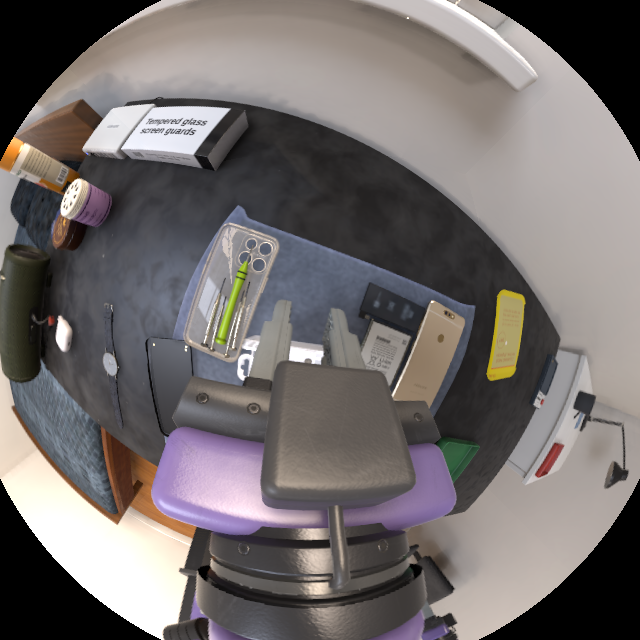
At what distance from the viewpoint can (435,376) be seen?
0.27 metres

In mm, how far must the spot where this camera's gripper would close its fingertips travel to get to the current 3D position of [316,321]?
91

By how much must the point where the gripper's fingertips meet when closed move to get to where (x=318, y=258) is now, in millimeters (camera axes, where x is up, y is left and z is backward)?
(71, -7, -83)

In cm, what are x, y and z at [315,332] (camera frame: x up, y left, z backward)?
(-1.5, 0.5, -25.0)

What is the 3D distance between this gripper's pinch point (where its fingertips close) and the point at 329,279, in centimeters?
10.2

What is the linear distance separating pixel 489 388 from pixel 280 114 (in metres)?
0.59

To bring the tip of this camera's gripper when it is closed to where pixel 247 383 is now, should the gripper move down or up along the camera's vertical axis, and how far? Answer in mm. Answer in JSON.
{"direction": "down", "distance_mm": 25}

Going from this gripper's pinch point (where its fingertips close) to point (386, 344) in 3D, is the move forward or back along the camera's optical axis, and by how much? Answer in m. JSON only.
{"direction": "forward", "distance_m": 0.100}

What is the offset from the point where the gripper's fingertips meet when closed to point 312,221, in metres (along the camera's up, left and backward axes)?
(0.118, 0.000, -0.080)

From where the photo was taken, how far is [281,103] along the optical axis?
0.681 feet

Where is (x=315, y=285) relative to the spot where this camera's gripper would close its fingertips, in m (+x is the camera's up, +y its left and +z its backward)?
(0.040, -0.004, -0.087)

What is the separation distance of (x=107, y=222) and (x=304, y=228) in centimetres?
32.0

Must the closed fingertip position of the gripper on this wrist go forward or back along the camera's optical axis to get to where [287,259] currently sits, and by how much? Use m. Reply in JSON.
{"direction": "forward", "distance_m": 0.079}

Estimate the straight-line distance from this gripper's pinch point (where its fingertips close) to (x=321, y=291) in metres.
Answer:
0.10

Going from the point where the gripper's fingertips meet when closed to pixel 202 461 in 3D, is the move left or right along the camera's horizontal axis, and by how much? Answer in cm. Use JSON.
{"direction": "left", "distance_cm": 2.3}

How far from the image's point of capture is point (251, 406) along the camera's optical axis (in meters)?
0.06

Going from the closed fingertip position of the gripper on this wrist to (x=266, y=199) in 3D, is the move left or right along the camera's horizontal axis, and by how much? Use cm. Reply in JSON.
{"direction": "left", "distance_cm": 5.6}

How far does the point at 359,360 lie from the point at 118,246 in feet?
1.15

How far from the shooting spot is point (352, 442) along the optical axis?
0.04m

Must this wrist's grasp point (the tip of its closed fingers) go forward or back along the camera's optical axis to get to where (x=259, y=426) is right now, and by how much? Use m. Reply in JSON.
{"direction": "back", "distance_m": 0.100}
